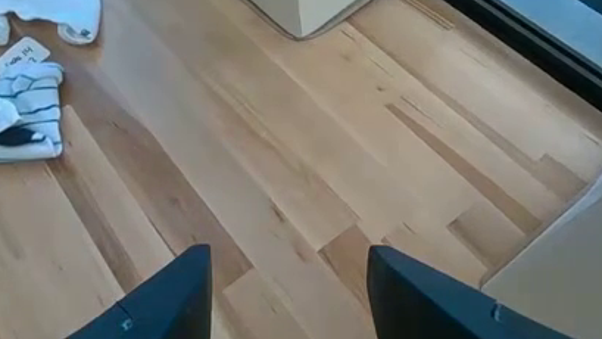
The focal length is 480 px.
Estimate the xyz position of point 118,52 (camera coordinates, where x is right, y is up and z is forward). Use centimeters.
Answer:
(-18.1, 11.6, 46.1)

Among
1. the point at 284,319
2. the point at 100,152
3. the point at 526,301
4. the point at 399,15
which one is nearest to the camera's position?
the point at 526,301

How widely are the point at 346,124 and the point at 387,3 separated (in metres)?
0.159

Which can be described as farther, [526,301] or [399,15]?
[399,15]

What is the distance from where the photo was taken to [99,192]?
38.0 cm

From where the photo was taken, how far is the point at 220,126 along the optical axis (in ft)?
1.373

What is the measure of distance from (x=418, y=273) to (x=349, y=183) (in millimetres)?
302

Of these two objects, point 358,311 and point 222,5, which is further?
point 222,5

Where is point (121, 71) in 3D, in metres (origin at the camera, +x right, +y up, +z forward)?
(-0.174, 0.095, 0.448)

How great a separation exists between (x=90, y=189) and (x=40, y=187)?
0.044 meters

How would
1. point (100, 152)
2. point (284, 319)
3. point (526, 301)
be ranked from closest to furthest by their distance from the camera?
point (526, 301)
point (284, 319)
point (100, 152)

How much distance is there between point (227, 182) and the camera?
1.278 ft

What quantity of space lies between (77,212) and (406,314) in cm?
34.7

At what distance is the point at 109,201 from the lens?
0.377 m

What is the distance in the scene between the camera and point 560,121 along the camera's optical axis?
42.9 centimetres

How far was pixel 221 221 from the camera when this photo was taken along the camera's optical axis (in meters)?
0.371

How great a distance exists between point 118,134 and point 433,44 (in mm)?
307

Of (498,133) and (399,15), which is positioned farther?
(399,15)

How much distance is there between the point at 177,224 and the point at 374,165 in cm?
16.7

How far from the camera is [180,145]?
16.02 inches

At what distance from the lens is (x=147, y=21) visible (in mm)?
484

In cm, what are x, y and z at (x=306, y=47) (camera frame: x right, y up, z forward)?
(0.5, 11.7, 46.8)

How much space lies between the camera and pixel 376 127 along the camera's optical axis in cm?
42.1
